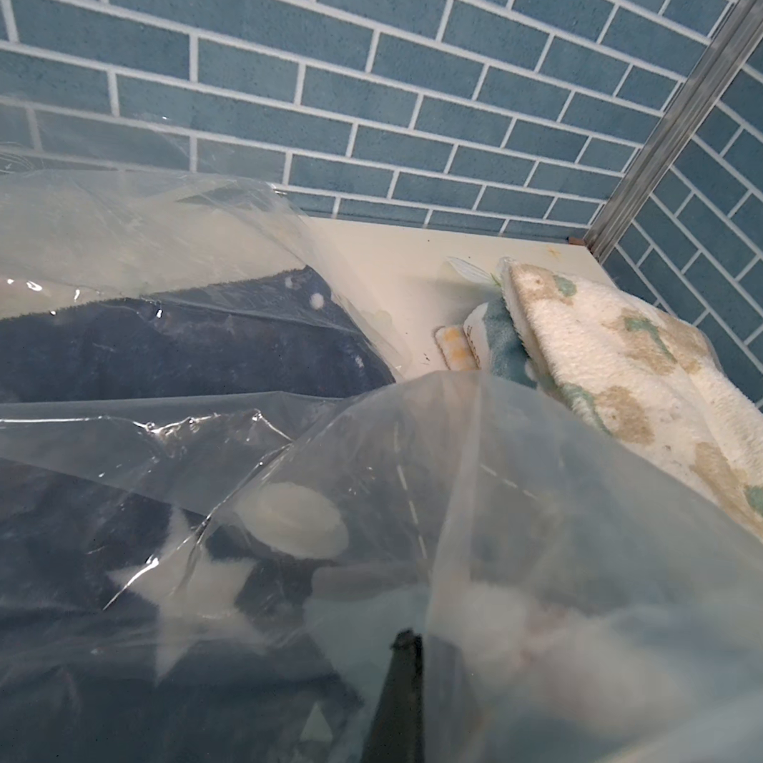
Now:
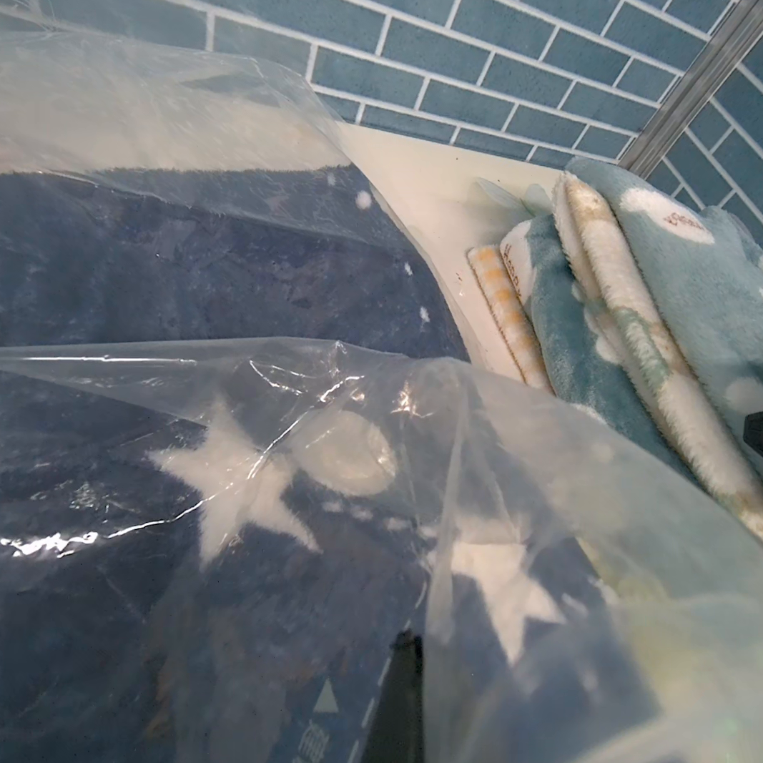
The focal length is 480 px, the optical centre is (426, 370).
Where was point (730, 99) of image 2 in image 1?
[688, 167]
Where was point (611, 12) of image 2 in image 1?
[564, 101]
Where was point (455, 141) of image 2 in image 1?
[428, 223]
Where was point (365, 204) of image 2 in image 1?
[318, 304]
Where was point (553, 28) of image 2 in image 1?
[511, 119]
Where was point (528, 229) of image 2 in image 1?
[485, 312]
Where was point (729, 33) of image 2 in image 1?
[680, 108]
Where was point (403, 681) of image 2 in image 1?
on the gripper
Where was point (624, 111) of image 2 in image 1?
[590, 182]
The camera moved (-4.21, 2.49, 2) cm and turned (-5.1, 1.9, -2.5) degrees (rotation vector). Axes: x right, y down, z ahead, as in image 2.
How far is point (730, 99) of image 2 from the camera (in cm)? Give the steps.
Match in image 1: (688, 167)
Lens distortion: small, but non-square pixels can throw off triangulation
Estimated depth ≈ 59.0 cm
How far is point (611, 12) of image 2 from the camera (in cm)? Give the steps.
Match in image 1: (564, 101)
Lens distortion: small, but non-square pixels can throw off triangulation
Estimated depth ≈ 50.9 cm
